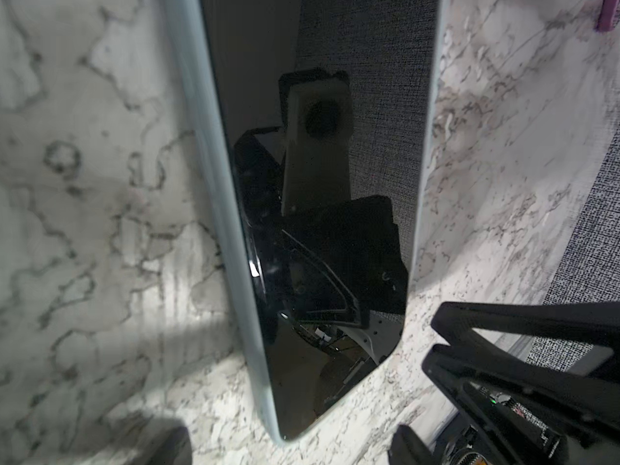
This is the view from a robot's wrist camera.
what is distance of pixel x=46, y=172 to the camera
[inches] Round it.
2
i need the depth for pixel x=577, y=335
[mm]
129
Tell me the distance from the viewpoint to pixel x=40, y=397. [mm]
60
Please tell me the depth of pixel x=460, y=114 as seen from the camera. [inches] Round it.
6
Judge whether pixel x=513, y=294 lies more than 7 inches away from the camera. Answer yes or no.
Yes.
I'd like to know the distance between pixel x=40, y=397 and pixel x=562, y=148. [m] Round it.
0.37
